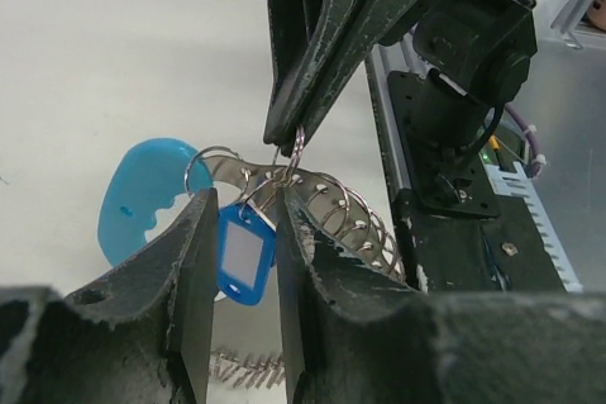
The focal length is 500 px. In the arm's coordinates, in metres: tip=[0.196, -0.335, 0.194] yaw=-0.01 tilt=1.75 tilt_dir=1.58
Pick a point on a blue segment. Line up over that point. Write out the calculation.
Blue segment: at (238, 215)
Where the gripper would land: (241, 228)
Error right in the picture: about -0.001 m
Error up in the picture: about 0.005 m
Picture right, in the arm's axes = (cos(yaw), sin(yaw)) = (cos(-0.01), sin(-0.01)) = (1.000, -0.010)
Picture up, in the arm's axes = (-sin(yaw), cos(yaw)) = (0.010, 1.000)
Move = error right * picture right + error up * picture up = -0.001 * (1.000, -0.010) + 0.005 * (0.010, 1.000) = (-0.001, 0.005) m
New position = tip + move = (0.196, -0.335) + (-0.001, 0.005) = (0.195, -0.330) m
Length of the move = sqrt((-0.001)^2 + 0.005^2) = 0.005 m
Already lined up (within 0.02 m)? 0.005 < 0.02, so yes
